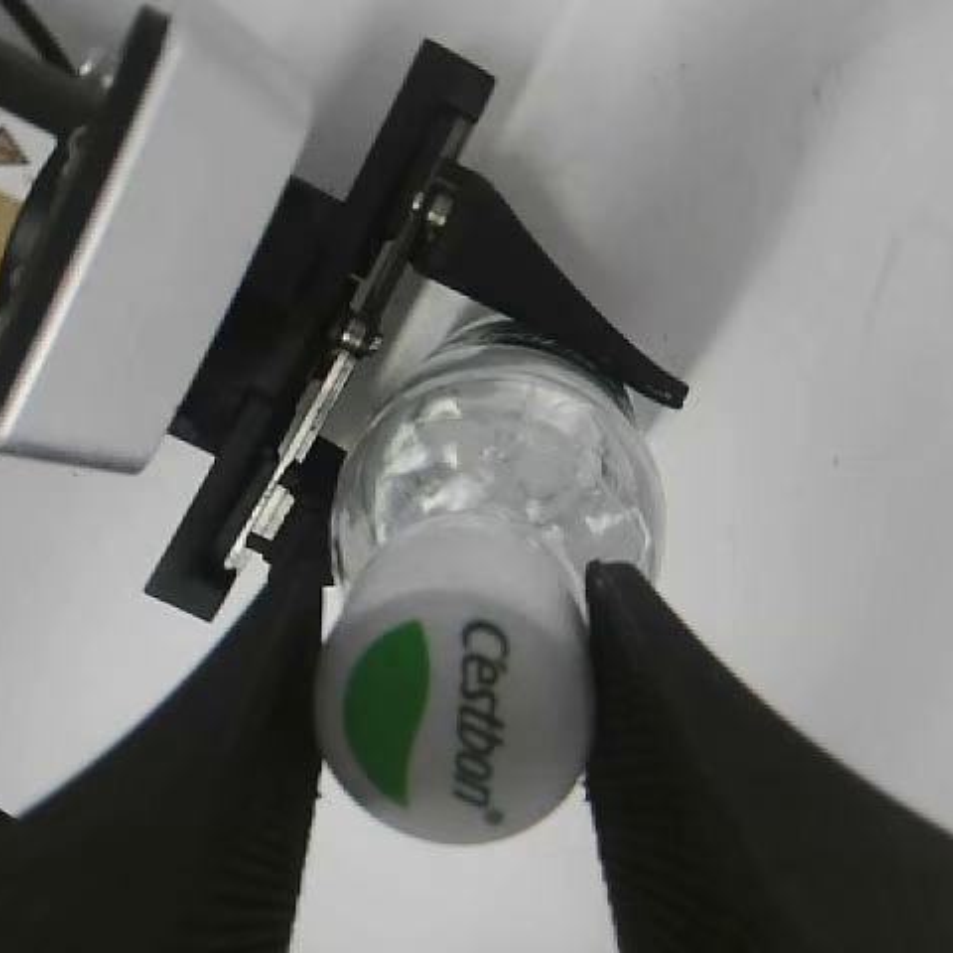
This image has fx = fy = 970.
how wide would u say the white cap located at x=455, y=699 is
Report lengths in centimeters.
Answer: roughly 3.0 cm
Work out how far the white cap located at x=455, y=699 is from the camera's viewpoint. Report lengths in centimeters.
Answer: Close to 10.5 cm.
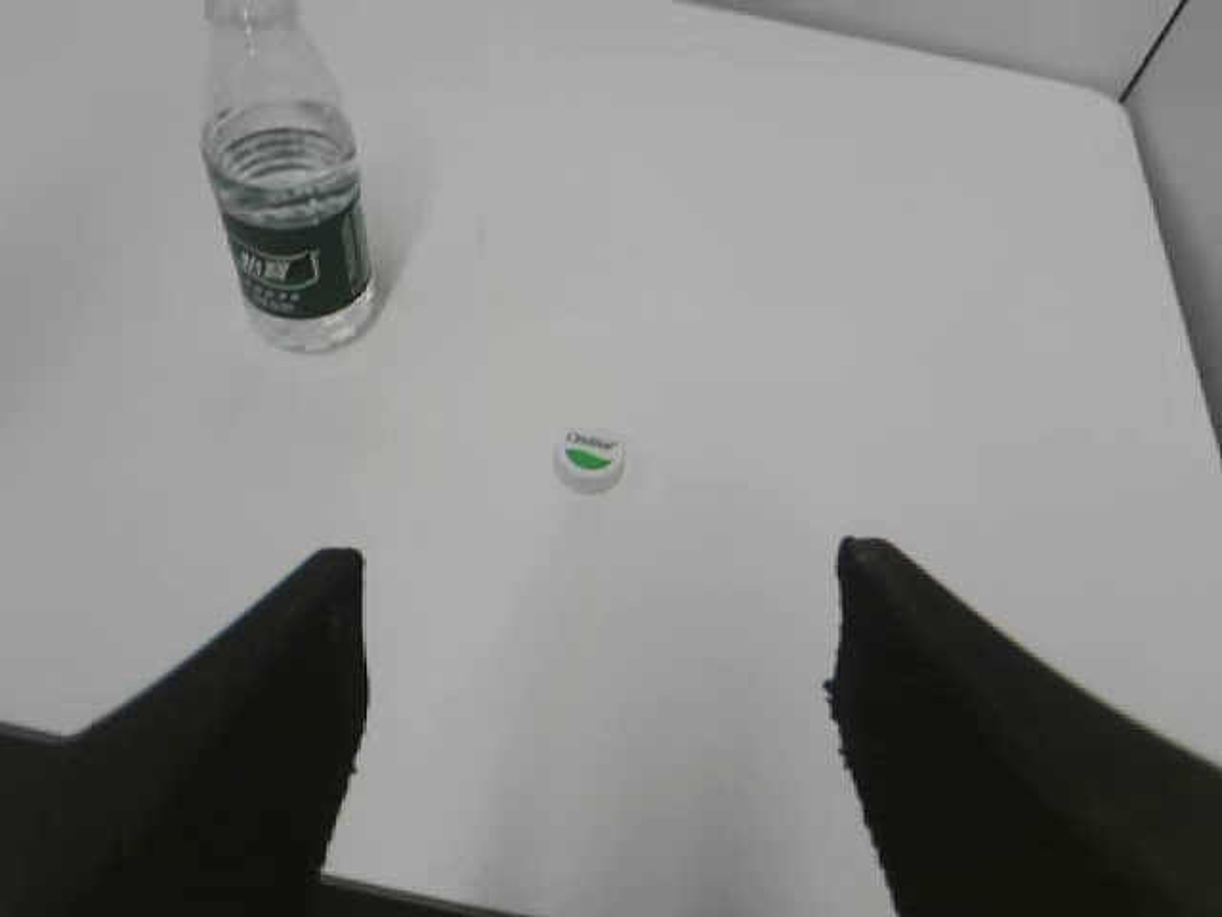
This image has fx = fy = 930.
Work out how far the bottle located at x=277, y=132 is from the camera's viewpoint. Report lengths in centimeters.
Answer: Close to 37.0 cm.
